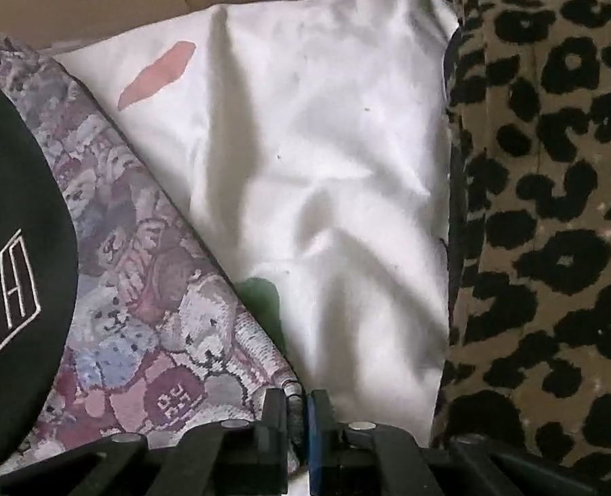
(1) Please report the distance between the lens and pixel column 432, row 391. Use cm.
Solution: about 16.7 centimeters
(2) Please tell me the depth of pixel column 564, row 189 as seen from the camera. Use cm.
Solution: about 15.1 centimeters
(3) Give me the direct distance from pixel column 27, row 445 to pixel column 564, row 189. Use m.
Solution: about 0.237 meters
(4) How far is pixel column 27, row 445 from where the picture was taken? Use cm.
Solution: about 18.7 centimeters
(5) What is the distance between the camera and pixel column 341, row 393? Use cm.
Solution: about 17.0 centimeters
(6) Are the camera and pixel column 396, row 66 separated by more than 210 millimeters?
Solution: yes
